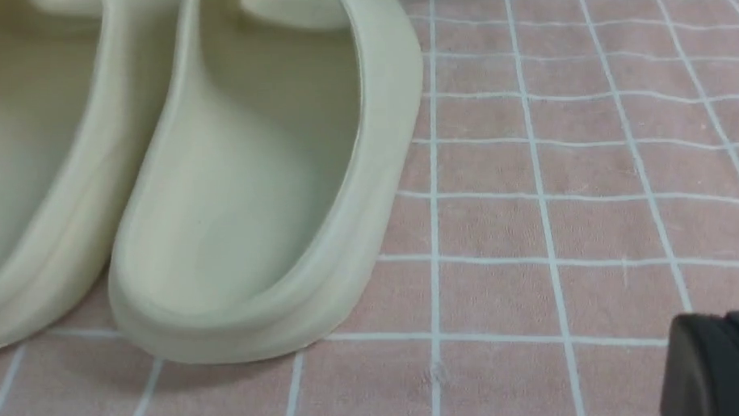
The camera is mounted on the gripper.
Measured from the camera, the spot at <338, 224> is 10.6in away.
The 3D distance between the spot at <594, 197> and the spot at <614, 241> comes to 1.1in.
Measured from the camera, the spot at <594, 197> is 13.0in away.
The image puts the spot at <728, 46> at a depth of 16.6in.
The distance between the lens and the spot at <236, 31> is 14.6in.
